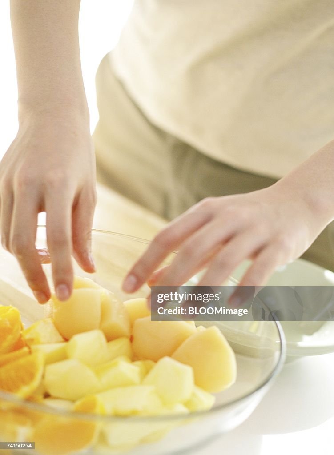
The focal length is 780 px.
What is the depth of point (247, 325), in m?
0.575
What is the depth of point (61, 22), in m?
0.656
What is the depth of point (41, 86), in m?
0.623
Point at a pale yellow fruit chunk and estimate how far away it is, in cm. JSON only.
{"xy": [209, 359], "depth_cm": 49.9}
